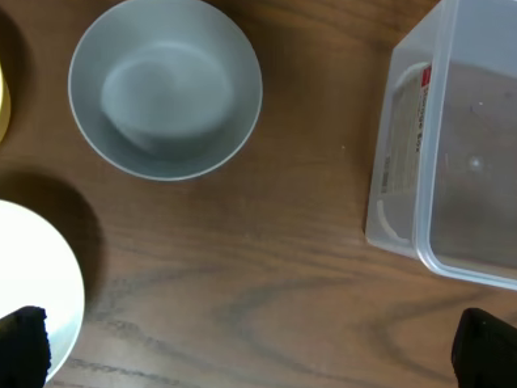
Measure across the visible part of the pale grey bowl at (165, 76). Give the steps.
Physical size ~ 11.9 cm
Edges: (99, 20), (232, 154)
Size in pixels = sqrt((232 - 99)**2 + (154 - 20)**2) = 189 px
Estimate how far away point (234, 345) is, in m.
0.30
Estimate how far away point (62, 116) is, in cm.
29.9
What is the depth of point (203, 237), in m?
0.31
